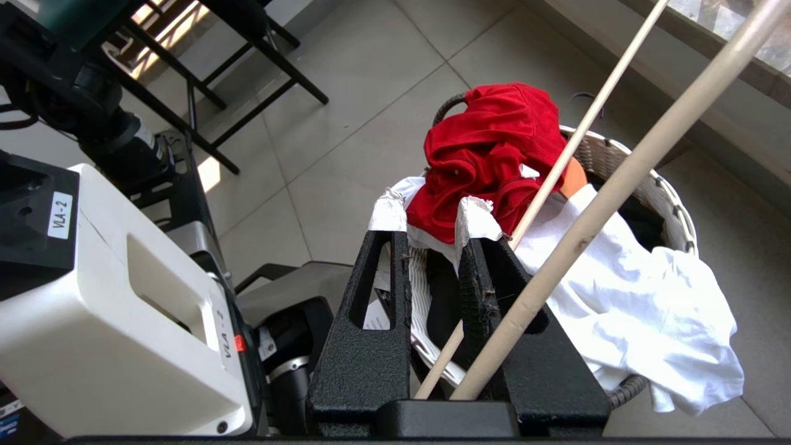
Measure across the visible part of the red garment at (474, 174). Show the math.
Real size ≈ 22.6 cm
Opposite edges: (436, 237), (529, 86)
Size in the image = √((529 − 436)² + (237 − 86)²) = 177 px
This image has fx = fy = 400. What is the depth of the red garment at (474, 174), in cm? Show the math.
Depth = focal length × real size ÷ size in the image = 400 × 22.6 ÷ 177 = 51.1 cm
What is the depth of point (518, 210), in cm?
45.7
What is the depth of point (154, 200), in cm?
69.8
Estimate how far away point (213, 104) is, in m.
1.673
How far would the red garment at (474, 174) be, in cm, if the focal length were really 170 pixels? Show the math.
Depth = focal length × real size ÷ size in the image = 170 × 22.6 ÷ 177 = 21.7 cm
